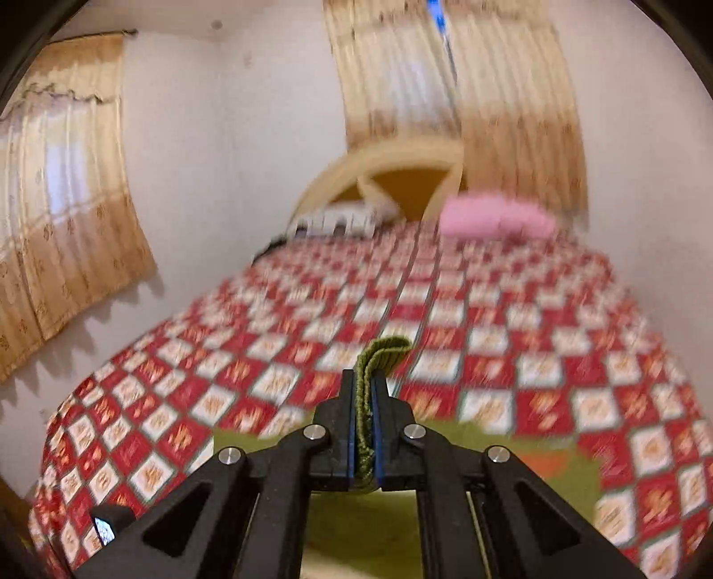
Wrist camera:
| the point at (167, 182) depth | 4.5 feet |
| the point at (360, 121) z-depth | 4.7 feet |
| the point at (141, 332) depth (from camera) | 4.4 feet |
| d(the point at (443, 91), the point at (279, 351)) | 5.3 feet |
